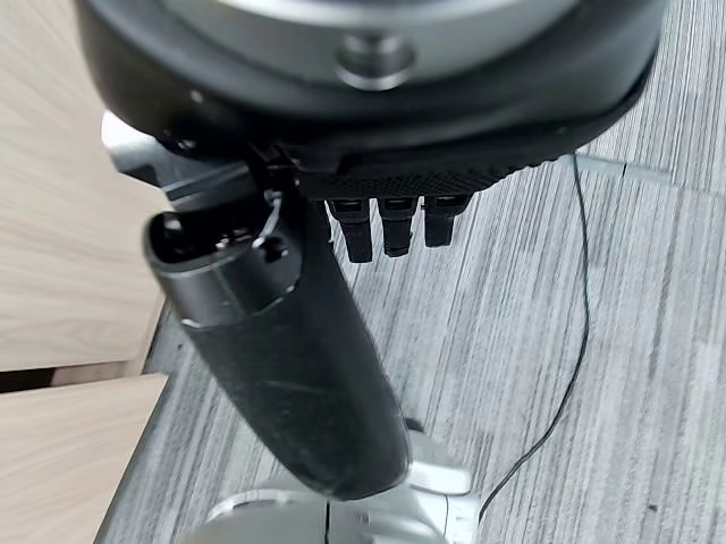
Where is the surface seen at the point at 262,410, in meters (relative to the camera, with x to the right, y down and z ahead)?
(-0.021, 0.027, 0.073)

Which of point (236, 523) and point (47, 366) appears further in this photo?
point (47, 366)

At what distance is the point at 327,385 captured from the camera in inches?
2.81

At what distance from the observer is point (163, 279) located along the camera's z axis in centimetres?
6.6

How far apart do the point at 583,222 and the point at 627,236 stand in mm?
73

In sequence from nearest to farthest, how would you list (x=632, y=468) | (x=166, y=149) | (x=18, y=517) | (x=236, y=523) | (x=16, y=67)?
(x=166, y=149) → (x=236, y=523) → (x=16, y=67) → (x=18, y=517) → (x=632, y=468)

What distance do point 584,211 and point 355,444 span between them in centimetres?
64.6

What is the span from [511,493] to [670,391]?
11.57 inches

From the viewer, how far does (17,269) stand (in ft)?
1.189

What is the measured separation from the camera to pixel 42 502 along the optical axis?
1.381ft

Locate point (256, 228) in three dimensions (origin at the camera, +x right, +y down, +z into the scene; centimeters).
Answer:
(-2.1, -1.1, 6.9)

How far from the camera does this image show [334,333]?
7.6cm

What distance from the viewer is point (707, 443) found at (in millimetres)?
511

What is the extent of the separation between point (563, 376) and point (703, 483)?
251 millimetres

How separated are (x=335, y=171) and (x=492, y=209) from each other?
23.20 inches

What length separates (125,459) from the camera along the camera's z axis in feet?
1.809

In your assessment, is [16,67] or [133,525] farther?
[133,525]

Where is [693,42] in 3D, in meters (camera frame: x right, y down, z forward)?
(0.597, -0.432, 0.598)

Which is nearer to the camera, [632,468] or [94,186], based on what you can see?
[94,186]

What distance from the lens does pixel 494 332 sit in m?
0.566

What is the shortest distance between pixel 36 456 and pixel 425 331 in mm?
534

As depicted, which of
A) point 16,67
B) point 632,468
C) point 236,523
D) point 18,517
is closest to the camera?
point 236,523

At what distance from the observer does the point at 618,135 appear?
23.16 inches
